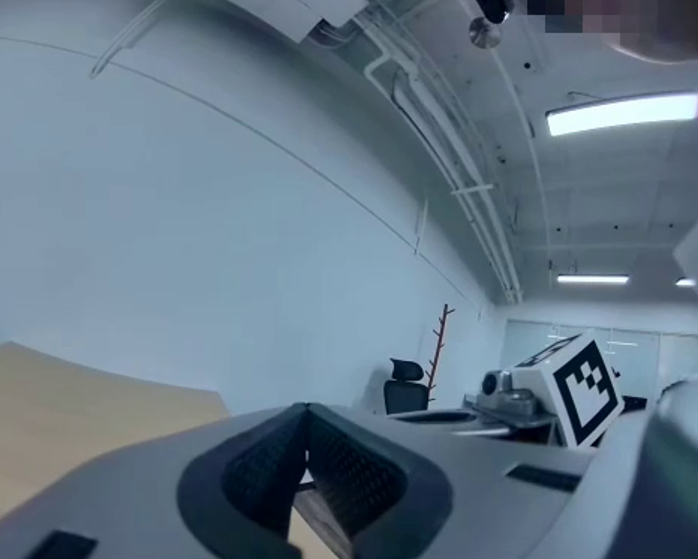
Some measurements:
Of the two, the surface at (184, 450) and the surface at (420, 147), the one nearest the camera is the surface at (184, 450).
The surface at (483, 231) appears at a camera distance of 2.46 m.
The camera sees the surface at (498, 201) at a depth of 2.70 m.
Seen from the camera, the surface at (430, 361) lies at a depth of 2.14 m.
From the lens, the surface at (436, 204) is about 2.45 m away.
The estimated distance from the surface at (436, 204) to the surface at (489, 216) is 0.61 m.
